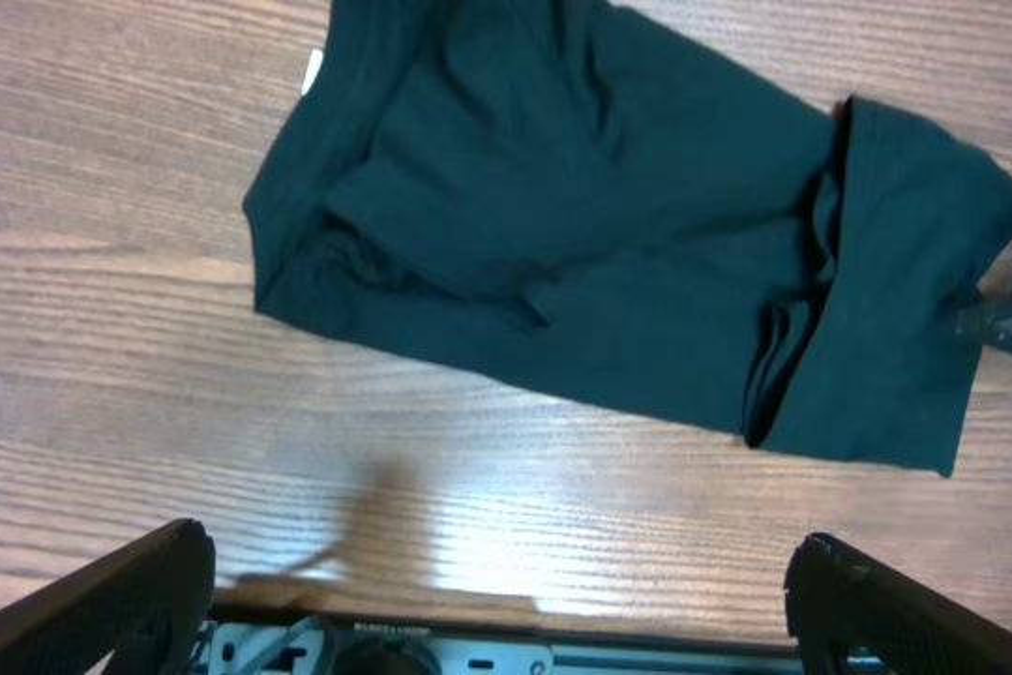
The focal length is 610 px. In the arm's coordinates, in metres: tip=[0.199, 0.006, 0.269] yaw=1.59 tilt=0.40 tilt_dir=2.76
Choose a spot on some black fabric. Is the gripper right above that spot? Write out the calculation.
Black fabric: pixel (563, 214)
Spot straight below the gripper: (426, 354)
Error right in the image ≈ 0.083 m
Error up in the image ≈ 0.085 m
Image right, in the arm's axes = (cos(yaw), sin(yaw)) = (cos(1.59), sin(1.59)) = (-0.019, 1.000)
Image up, in the arm's axes = (-sin(yaw), cos(yaw)) = (-1.000, -0.019)
Move = error right * image right + error up * image up = 0.083 * (-0.019, 1.000) + 0.085 * (-1.000, -0.019) = (-0.087, 0.081) m
Target = tip + move = (0.199, 0.006) + (-0.087, 0.081) = (0.112, 0.087) m
Length of the move = sqrt((-0.087)^2 + 0.081^2) = 0.119 m
Lined up (within 0.02 m)? 0.119 >= 0.02, so no
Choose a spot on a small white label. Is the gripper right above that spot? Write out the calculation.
Small white label: pixel (317, 53)
Spot straight below the gripper: (426, 354)
Error right in the image ≈ -0.062 m
Error up in the image ≈ 0.173 m
Image right, in the arm's axes = (cos(yaw), sin(yaw)) = (cos(1.59), sin(1.59)) = (-0.019, 1.000)
Image up, in the arm's axes = (-sin(yaw), cos(yaw)) = (-1.000, -0.019)
Move = error right * image right + error up * image up = -0.062 * (-0.019, 1.000) + 0.173 * (-1.000, -0.019) = (-0.172, -0.065) m
Target = tip + move = (0.199, 0.006) + (-0.172, -0.065) = (0.027, -0.059) m
Length of the move = sqrt((-0.172)^2 + (-0.065)^2) = 0.184 m
Lined up (within 0.02 m)? 0.184 >= 0.02, so no
